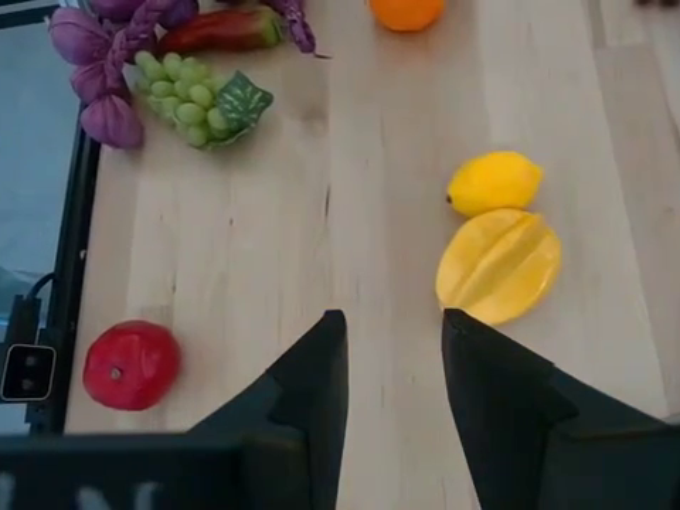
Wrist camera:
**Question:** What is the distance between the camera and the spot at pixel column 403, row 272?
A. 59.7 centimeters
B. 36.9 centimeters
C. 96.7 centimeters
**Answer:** B.

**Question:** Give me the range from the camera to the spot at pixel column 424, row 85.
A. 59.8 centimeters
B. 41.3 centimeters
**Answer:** B.

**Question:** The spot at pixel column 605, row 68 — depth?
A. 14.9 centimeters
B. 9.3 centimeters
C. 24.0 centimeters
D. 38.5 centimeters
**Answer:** D.

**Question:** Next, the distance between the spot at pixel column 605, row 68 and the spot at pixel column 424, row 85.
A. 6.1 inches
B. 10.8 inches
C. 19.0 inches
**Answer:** A.

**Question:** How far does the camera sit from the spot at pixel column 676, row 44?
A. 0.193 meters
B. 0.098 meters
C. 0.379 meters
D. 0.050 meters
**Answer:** C.

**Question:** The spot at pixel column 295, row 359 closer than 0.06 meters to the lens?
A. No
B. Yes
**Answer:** A.

